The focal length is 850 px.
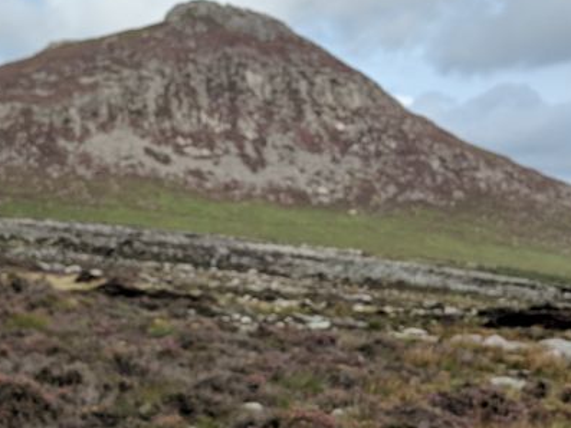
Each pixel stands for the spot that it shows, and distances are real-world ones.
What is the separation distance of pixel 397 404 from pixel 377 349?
7.00 m

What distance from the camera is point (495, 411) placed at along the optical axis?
43.1ft

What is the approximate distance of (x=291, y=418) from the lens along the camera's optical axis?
11351 mm

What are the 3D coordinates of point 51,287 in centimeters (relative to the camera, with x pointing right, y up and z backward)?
(-692, -223, -2462)

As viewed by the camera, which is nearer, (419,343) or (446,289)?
(419,343)

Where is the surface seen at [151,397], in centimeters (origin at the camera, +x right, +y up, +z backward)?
(-205, -282, -1277)

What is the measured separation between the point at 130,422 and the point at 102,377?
2569mm

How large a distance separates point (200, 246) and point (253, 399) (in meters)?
45.8

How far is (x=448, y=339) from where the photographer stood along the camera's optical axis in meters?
21.7

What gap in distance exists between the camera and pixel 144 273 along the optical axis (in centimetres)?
3585

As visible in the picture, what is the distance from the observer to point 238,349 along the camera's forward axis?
18.0 m

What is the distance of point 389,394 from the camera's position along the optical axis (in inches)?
568

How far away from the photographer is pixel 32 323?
61.1ft

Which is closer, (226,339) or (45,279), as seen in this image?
(226,339)

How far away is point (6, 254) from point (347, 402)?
26.8 meters

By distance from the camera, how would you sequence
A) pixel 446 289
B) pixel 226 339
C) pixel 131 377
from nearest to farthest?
pixel 131 377 < pixel 226 339 < pixel 446 289

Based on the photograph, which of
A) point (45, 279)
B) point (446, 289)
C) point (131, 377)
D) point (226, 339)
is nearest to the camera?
point (131, 377)

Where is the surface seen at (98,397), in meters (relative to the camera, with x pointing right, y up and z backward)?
(-2.83, -2.78, -12.56)

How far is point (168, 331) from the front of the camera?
64.6ft

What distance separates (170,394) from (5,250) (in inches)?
1138

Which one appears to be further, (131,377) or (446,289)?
(446,289)

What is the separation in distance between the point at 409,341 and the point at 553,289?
38.1m

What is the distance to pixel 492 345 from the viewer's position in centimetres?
2052
